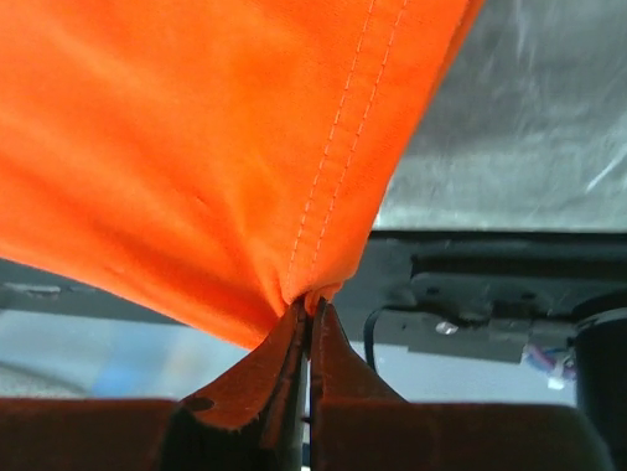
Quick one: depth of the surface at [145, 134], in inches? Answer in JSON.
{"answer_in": 6.1}
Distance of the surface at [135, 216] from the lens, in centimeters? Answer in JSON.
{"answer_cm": 18.3}
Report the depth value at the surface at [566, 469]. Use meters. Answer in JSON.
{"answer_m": 0.030}
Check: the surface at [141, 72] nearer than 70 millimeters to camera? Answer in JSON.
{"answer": false}
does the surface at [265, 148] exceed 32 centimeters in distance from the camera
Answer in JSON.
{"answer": false}
